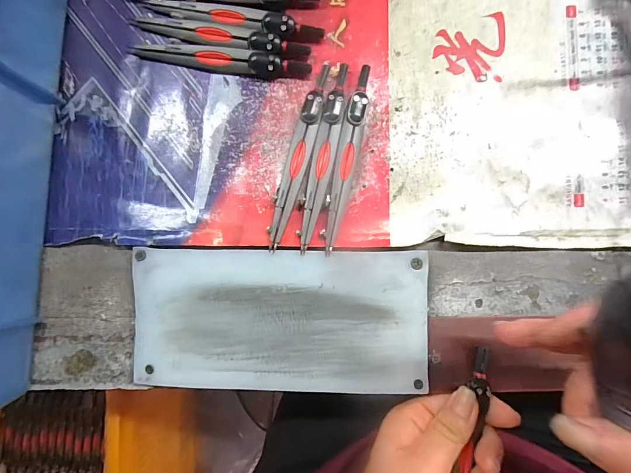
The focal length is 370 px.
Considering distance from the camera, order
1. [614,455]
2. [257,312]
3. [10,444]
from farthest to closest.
[10,444] → [257,312] → [614,455]

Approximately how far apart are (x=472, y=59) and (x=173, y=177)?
0.23 m

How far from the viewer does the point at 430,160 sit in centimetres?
25.6

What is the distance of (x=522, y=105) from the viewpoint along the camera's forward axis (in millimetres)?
257

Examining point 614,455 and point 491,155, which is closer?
point 614,455

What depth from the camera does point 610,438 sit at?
15.2cm

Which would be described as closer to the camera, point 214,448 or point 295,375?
point 295,375

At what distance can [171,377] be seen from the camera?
0.24m

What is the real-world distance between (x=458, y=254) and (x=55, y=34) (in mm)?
324

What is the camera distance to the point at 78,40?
271 millimetres

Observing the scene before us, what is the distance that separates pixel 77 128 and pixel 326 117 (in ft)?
0.59

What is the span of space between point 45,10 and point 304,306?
266 millimetres

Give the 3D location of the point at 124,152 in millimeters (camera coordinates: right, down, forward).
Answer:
(-137, -60, 263)

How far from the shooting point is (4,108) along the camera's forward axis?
0.21 metres

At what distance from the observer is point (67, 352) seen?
25.6cm

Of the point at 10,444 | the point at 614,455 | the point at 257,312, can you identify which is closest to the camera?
the point at 614,455

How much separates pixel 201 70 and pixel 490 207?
22.5cm

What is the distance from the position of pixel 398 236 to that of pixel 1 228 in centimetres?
24.1

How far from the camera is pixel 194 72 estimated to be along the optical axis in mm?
266

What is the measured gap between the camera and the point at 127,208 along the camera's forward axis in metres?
0.26

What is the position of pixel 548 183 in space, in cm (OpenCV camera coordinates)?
(16.1, -3.7, 25.3)

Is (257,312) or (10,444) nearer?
(257,312)

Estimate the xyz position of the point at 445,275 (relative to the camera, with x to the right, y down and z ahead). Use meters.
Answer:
(0.090, 0.027, 0.255)
